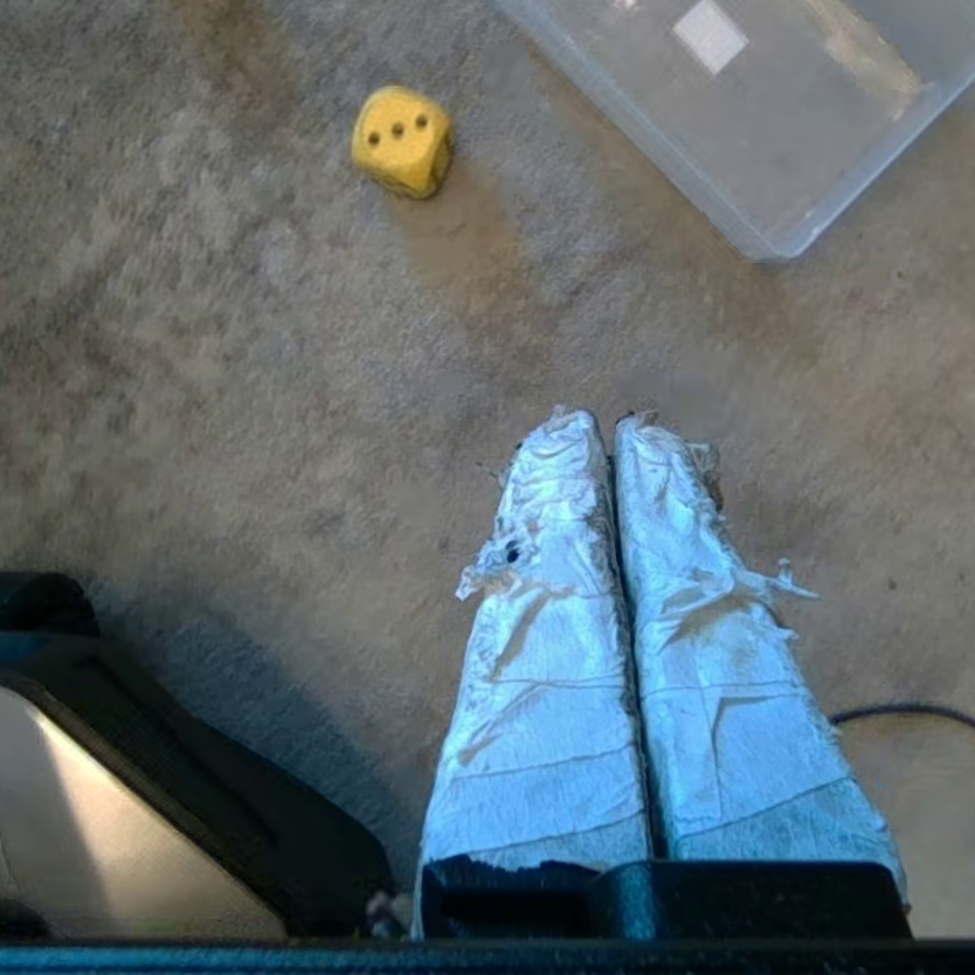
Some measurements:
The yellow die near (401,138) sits 0.519 m from the camera.
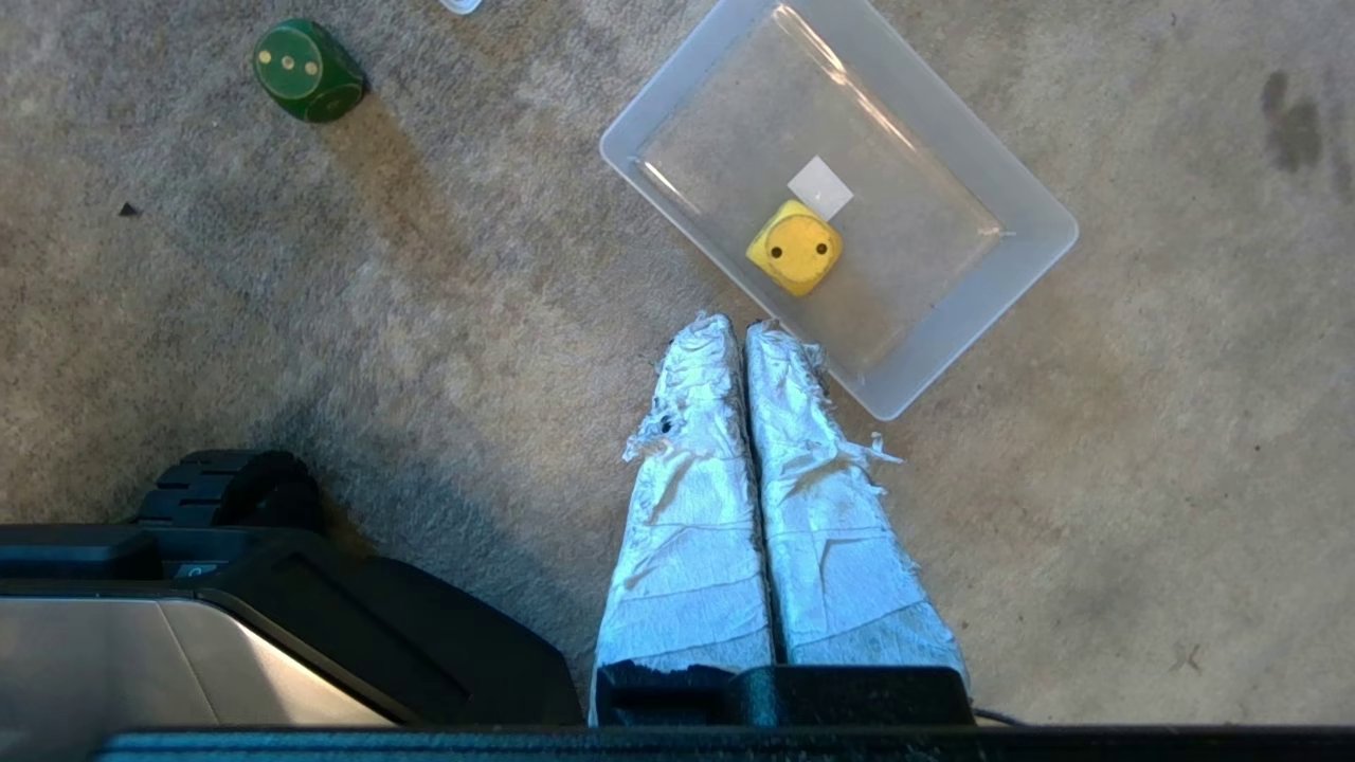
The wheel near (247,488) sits 0.456 m from the camera.
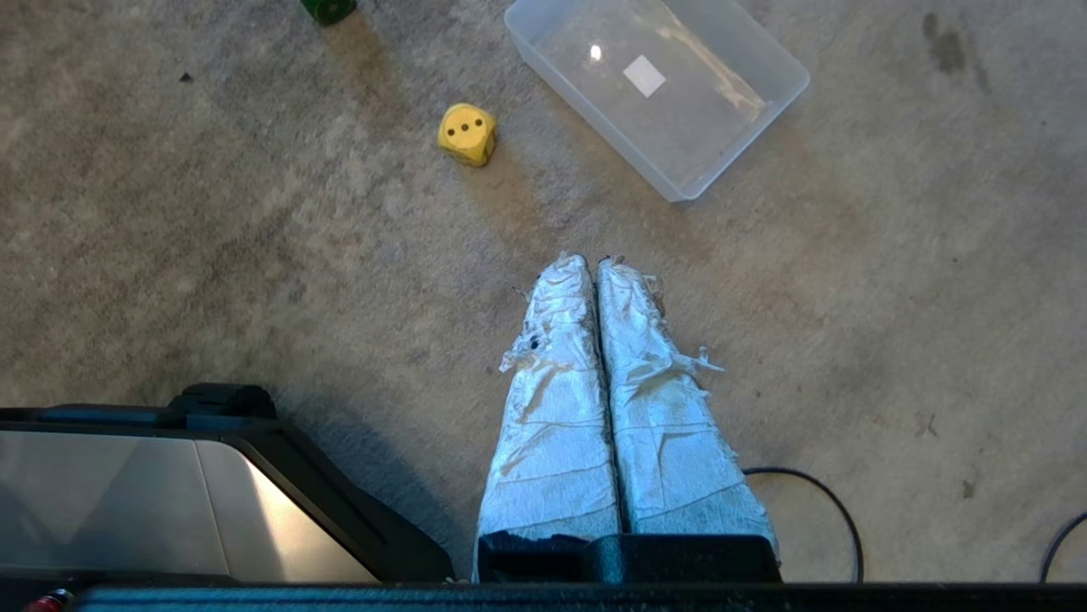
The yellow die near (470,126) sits 0.559 m from the camera.
